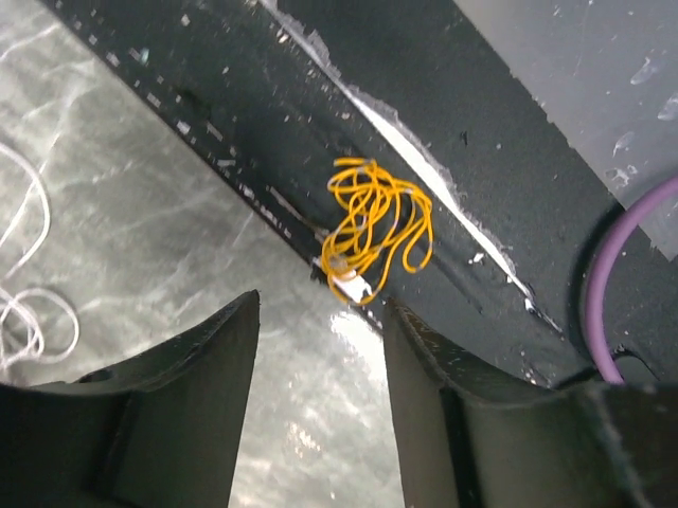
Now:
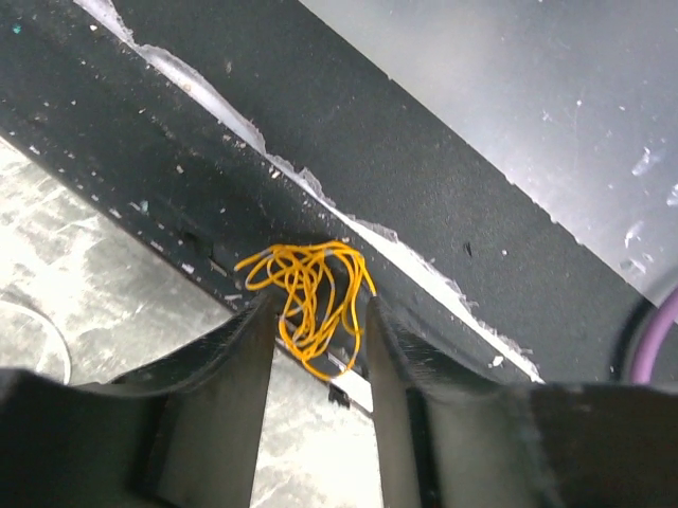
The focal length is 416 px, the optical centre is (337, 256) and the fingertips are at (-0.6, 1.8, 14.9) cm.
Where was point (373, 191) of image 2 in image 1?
[379, 66]
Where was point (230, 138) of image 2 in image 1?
out of view
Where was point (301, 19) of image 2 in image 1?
out of view
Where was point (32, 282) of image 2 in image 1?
[18, 124]
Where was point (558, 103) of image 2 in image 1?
[571, 1]
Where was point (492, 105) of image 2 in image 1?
out of view
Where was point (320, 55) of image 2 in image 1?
out of view
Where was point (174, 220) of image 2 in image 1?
[174, 75]
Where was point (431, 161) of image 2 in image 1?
[439, 43]
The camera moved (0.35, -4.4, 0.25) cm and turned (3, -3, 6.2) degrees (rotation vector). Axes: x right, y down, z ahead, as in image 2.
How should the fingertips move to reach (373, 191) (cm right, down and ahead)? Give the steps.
In image 1: (379, 66)
Lens distortion: small
With the camera's turn undone = (379, 66) rotated by (-3, 3, -6.2) degrees = (381, 86)
Parallax in y = 86 - 191 = -105 px
Pixels from centre = 86 - 256 = -170 px
Depth = (focal length × move down - pixels from centre × move ahead) / parallax = (416 × (-4.4) - (-170) × 0.25) / (-105) = (-1830.4 - (-42.5)) / (-105) = -1787.9 / (-105) = 17.0 cm
Right of the camera = (x - centre x) × depth / focal length = (373 - 337) × 17.0 / 416 = 1.5 cm
Down from the camera = (y - centre y) × depth / focal length = (191 - 256) × 17.0 / 416 = -2.7 cm
Offset = (right, down, depth) - fingertips = (1.5, -2.7, 17.0) - (-0.6, 1.8, 14.9) = (2.1, -4.5, 2.1) cm
Between the fingers? no
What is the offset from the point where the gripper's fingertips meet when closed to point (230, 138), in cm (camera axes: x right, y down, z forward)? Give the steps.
In image 1: out of view, so can't triangulate
Estimated depth ≈ 17.0 cm
Right of the camera = (x - centre x) × depth / focal length = (230 - 337) × 17.0 / 416 = -4.4 cm
Down from the camera = (y - centre y) × depth / focal length = (138 - 256) × 17.0 / 416 = -4.8 cm
Offset = (right, down, depth) - fingertips = (-4.4, -4.8, 17.0) - (-0.6, 1.8, 14.9) = (-3.8, -6.6, 2.1) cm
Between the fingers? no
